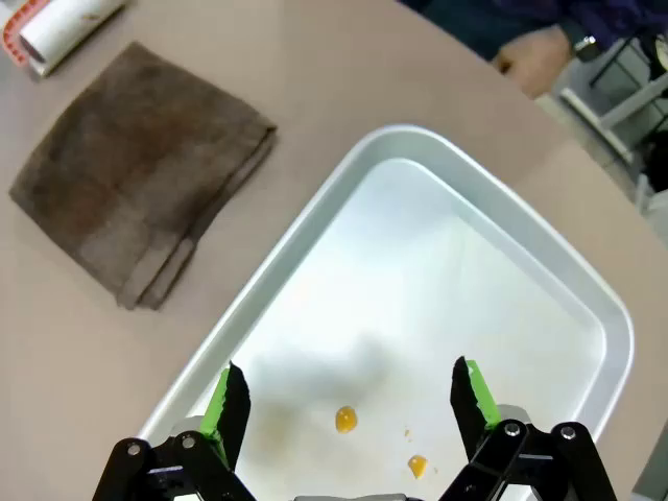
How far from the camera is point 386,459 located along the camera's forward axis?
0.233 m

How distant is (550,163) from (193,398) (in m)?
0.338

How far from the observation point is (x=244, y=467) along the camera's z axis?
8.61 inches

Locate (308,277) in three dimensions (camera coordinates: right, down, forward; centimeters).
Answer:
(-1.6, 1.2, 24.7)

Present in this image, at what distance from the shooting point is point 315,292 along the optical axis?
24.6cm

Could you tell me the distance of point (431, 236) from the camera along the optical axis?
0.868 ft

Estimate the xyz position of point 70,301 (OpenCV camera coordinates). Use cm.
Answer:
(-18.6, 3.0, 22.4)

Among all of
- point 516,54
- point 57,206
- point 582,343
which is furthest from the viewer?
point 516,54

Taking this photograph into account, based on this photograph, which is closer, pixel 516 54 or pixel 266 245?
pixel 266 245

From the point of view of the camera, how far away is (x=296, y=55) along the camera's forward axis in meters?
0.280

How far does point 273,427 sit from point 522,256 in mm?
220

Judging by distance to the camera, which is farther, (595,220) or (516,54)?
(516,54)

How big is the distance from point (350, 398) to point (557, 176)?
0.257m

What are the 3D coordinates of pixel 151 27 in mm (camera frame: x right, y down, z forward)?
(-163, -208, 270)

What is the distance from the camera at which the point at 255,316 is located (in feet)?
0.762

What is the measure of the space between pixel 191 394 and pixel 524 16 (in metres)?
0.479

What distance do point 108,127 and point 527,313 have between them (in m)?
0.349

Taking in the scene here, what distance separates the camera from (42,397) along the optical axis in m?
0.207

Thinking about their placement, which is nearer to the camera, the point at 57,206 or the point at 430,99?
the point at 57,206

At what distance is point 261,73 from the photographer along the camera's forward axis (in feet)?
0.896

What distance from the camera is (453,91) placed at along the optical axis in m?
0.294

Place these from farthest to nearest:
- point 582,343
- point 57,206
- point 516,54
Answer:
point 516,54, point 582,343, point 57,206

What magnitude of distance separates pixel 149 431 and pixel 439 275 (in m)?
0.215
